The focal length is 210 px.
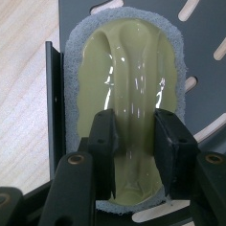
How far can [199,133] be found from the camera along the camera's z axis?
166 mm

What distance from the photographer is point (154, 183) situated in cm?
10.7

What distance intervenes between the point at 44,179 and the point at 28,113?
0.054m

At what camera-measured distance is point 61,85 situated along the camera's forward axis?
0.142m

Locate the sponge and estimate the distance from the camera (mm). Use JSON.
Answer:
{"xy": [126, 70], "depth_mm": 100}

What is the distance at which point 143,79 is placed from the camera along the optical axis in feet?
0.332

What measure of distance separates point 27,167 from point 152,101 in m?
0.115

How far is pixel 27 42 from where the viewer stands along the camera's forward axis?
15.2cm

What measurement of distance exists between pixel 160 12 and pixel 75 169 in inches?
5.37

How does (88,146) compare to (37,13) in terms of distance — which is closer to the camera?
(88,146)

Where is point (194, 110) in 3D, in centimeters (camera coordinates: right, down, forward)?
(6.4, -0.2, 16.3)

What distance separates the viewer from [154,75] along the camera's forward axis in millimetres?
105

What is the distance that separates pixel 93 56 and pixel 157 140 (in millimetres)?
56

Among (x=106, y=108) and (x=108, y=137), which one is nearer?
(x=108, y=137)

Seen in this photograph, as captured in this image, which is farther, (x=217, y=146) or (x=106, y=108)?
(x=217, y=146)

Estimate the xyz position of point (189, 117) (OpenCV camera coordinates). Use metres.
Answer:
(0.060, 0.003, 0.164)

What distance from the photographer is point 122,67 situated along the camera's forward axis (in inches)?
3.98

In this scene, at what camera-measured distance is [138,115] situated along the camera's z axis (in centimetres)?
10.1
